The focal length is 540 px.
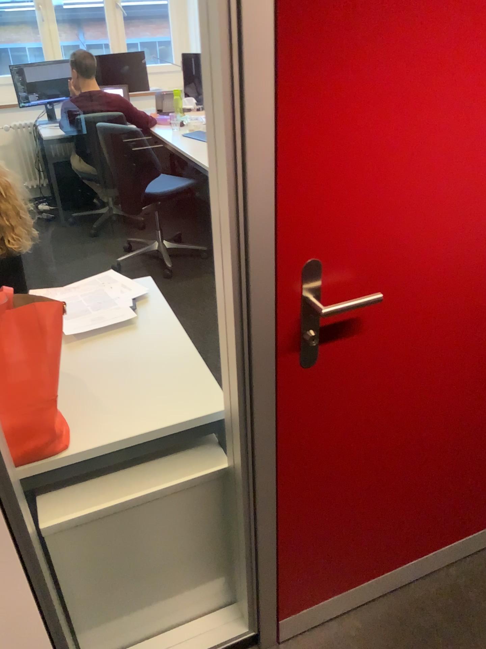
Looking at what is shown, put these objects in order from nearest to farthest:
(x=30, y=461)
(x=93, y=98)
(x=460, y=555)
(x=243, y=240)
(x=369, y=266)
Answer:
(x=243, y=240)
(x=369, y=266)
(x=30, y=461)
(x=460, y=555)
(x=93, y=98)

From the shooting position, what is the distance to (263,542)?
1288mm

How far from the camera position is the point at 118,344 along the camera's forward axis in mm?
1517

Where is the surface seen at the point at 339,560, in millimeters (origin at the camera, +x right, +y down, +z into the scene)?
(262, 654, 1445)

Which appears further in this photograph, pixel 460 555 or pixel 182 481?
pixel 460 555

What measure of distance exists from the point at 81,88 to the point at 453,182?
3626 mm

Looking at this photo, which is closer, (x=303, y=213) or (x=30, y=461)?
(x=303, y=213)

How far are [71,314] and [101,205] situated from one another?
317 centimetres

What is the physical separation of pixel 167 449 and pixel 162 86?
172 inches

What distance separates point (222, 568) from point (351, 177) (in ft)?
3.48

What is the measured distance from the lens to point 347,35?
31.7 inches

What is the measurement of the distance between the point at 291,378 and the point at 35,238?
11.3 feet

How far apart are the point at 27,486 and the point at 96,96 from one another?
3.51 m

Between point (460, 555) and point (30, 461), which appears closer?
point (30, 461)

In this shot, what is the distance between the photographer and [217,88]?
2.59 ft

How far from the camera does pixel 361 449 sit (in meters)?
1.27

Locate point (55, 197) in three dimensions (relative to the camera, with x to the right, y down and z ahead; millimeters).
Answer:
(-1532, -983, 4406)

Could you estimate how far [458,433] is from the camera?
139 centimetres

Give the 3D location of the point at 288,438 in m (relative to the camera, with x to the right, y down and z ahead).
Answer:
(0.10, 0.26, 1.16)

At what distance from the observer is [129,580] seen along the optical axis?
1.31 meters

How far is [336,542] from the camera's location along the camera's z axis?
1400mm

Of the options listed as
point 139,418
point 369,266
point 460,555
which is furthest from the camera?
point 460,555

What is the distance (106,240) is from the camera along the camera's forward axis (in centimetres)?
418
